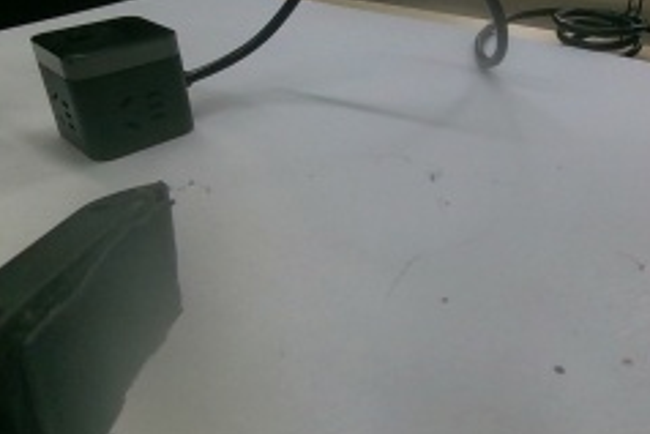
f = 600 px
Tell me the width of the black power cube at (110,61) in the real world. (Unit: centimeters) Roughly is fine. I'd say 7 cm.
